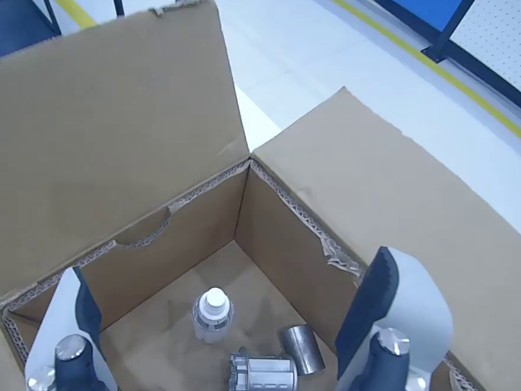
The short metal sleeve is approximately 0.036 m in width.
Of the small white capped cylinder and the short metal sleeve, the one with the larger depth is the short metal sleeve.
